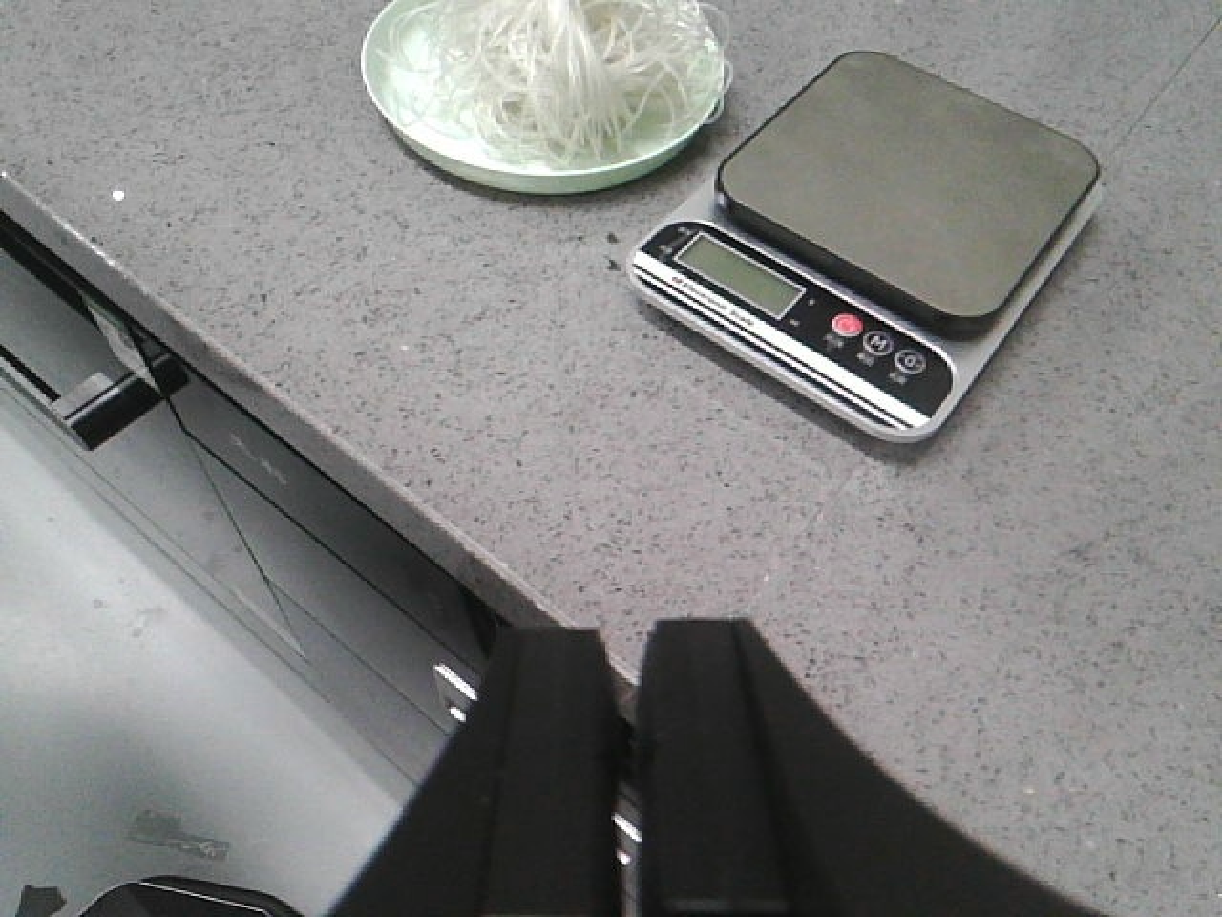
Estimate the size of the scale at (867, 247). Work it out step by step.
Actual span ≈ 14.1 cm
Opposite edges: (748, 139), (1010, 327)
Span in the image = √((1010 - 748)² + (327 - 139)²) = 322 px
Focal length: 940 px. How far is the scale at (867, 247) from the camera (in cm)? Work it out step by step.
Depth = focal length · actual span / span in the image = 940 · 14.1 / 322 = 41.2 cm
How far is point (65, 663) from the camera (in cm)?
114.9
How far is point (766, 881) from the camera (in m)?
0.073
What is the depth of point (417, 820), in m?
0.076
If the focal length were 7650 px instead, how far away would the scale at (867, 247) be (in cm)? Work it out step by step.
Depth = focal length · actual span / span in the image = 7650 · 14.1 / 322 = 335.0 cm
